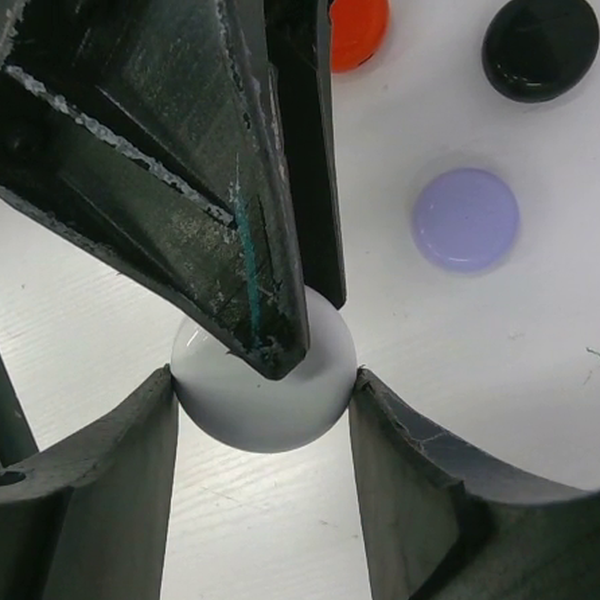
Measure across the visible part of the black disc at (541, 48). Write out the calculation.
Physical size ≈ 4.8 cm
Endpoints: (483, 48), (597, 48)
Size in pixels = 597 - 483 = 114 px
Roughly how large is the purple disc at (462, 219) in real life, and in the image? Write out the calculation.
Physical size ≈ 4.7 cm
Endpoints: (412, 219), (518, 219)
Size in pixels = 518 - 412 = 106 px
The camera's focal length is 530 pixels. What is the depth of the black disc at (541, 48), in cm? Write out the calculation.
Depth = focal length · physical size / size in pixels = 530 · 4.8 / 114 = 22.3 cm
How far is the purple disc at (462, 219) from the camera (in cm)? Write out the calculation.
Depth = focal length · physical size / size in pixels = 530 · 4.7 / 106 = 23.5 cm
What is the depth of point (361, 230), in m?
0.270
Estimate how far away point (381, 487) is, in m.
0.101
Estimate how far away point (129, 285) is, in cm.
29.8
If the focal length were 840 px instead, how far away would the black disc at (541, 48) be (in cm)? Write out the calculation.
Depth = focal length · physical size / size in pixels = 840 · 4.8 / 114 = 35.4 cm
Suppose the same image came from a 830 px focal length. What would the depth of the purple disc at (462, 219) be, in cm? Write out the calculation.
Depth = focal length · physical size / size in pixels = 830 · 4.7 / 106 = 36.8 cm
